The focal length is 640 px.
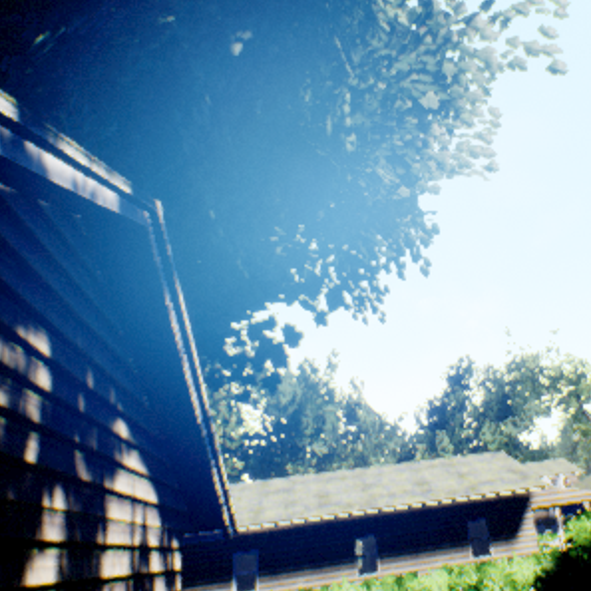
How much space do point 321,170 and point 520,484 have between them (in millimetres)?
23270

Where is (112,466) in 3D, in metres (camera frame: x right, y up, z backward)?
(-1.55, -1.47, -6.46)

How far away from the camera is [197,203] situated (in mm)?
13752

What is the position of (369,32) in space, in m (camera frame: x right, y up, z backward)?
(1.05, 3.78, -8.67)

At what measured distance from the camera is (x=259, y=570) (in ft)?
95.9

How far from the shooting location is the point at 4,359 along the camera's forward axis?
4314 millimetres

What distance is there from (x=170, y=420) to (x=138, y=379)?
3.18ft

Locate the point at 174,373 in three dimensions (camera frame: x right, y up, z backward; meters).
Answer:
(-1.21, -0.76, -7.41)

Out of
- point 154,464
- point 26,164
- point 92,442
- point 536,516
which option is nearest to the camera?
point 26,164

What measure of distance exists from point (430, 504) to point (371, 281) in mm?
14870

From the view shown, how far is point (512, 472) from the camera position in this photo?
30792mm

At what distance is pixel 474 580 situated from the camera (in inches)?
749

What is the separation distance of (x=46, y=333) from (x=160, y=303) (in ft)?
4.81

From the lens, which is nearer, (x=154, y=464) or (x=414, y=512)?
(x=154, y=464)

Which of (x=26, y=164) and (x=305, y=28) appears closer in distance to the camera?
(x=26, y=164)

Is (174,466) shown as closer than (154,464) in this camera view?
No

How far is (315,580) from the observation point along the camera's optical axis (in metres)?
28.9

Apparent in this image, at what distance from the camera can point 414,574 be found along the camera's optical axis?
20073 mm

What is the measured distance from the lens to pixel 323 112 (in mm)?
9829

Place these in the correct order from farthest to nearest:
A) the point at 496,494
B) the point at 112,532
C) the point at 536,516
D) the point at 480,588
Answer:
the point at 536,516, the point at 496,494, the point at 480,588, the point at 112,532

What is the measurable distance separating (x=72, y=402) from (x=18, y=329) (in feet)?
3.69

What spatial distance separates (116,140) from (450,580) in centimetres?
1509

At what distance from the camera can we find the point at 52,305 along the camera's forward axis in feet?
16.5
